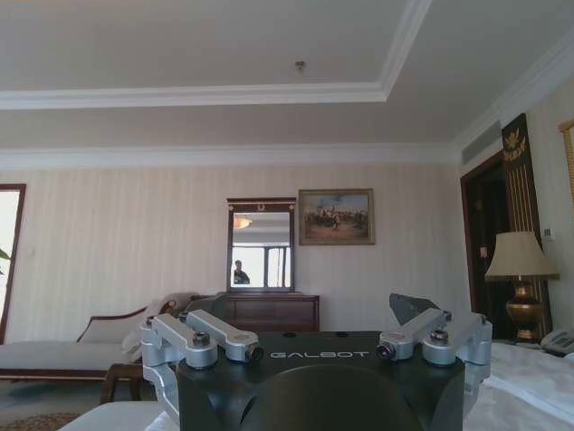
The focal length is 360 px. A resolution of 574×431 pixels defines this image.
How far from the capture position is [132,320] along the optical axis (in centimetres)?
365.5

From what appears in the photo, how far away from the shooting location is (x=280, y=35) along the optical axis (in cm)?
242.9

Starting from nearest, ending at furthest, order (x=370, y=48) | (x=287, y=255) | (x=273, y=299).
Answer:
(x=370, y=48) < (x=273, y=299) < (x=287, y=255)

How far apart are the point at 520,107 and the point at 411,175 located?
1289 millimetres

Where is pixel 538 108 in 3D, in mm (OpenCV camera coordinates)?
(1838, -785, 2586)

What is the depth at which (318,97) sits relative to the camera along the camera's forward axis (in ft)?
10.00

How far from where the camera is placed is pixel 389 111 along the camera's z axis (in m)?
3.24

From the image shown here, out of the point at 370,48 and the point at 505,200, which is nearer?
the point at 370,48

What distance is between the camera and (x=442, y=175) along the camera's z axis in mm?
3913

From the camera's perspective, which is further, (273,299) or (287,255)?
(287,255)

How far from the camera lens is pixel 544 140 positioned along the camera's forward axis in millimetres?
2518

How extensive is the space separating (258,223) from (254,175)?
55.7cm

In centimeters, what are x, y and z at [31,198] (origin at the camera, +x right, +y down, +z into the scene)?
(-290.8, -19.0, 404.8)

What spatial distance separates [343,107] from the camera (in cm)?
315.9

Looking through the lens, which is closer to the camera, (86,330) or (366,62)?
(366,62)

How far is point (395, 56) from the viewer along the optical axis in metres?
2.58

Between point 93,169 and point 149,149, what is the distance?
0.69 meters

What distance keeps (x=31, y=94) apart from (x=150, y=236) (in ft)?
5.54

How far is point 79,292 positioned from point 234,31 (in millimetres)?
3138

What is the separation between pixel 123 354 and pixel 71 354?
0.45 metres

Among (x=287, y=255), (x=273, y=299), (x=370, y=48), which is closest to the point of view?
(x=370, y=48)

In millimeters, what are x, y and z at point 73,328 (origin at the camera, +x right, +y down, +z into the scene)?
(-2258, 1195, 3753)

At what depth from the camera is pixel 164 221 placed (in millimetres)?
3943
